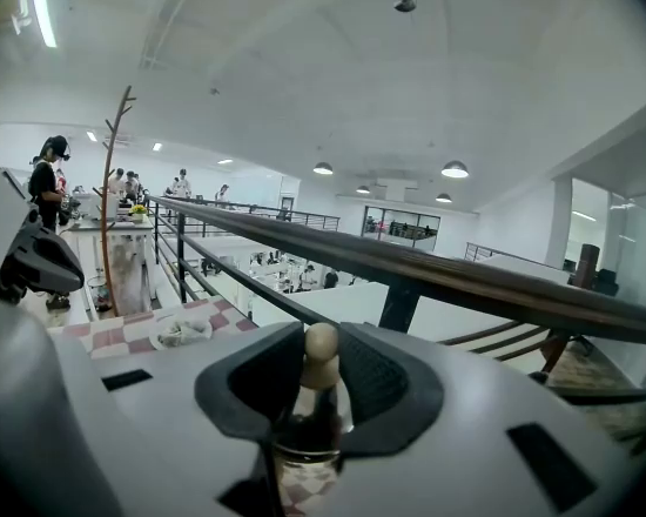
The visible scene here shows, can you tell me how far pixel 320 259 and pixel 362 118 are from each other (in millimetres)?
4321

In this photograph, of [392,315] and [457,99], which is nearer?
[392,315]

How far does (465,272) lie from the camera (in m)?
0.251

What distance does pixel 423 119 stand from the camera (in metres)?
2.701

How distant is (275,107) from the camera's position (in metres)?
3.086

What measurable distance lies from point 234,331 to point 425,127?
4608 millimetres

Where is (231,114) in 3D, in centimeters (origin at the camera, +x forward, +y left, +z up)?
(296.9, 207.6, 317.8)

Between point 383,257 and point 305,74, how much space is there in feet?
12.590

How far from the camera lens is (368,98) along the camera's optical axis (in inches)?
102.16

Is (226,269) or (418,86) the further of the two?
(418,86)

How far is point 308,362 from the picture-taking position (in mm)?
107

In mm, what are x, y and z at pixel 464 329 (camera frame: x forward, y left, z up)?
(1417, -1363, -723)

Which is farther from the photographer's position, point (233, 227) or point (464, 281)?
point (233, 227)

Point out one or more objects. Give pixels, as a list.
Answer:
- lid knob (320, 347)

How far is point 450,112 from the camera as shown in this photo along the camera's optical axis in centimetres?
222.1

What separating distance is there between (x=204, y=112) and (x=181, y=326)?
4597 millimetres

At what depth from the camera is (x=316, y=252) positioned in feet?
1.331

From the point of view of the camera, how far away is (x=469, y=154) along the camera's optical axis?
3.099 m
